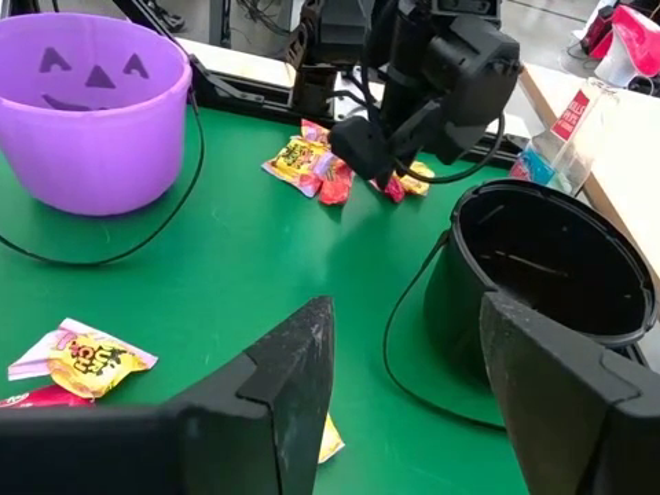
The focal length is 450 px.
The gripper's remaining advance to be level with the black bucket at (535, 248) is 334 mm.
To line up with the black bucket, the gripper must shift right.
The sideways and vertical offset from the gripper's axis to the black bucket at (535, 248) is 168 mm to the right and 109 mm down.
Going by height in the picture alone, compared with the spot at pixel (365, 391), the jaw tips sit higher.
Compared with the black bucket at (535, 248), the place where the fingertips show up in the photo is lower.
